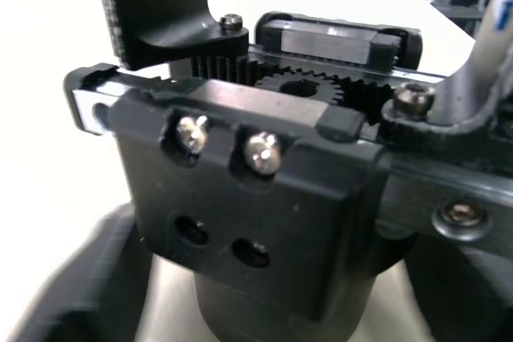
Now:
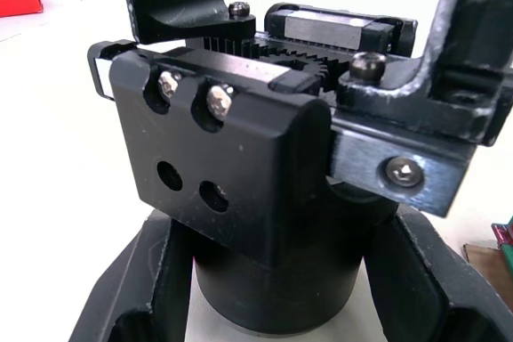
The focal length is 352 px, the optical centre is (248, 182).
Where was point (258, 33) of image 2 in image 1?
[251, 47]
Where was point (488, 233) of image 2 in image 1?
hidden
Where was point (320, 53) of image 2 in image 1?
[328, 70]
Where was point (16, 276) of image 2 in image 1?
out of view
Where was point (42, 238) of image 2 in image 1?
[12, 294]
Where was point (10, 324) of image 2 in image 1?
out of view
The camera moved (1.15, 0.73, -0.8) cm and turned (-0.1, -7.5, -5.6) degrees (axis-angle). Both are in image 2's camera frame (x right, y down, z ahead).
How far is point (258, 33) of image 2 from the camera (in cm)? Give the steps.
In image 1: (251, 47)
Lens distortion: small
Corrected for the turn = (251, 47) rotated by (0.1, 7.5, 5.6) degrees = (311, 48)
Parallax in x = 311 - 258 = 53 px
Pixels from centre = 311 - 248 = 63 px
Depth = (focal length * move right - pixels from centre * move ahead) / parallax = (352 * 1.15 - 63 * (-0.8)) / 53 = (404.8 - (-50.4)) / 53 = 455.2 / 53 = 8.6 cm
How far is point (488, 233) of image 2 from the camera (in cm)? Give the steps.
In image 1: hidden, so can't triangulate
Estimated depth: about 11.7 cm
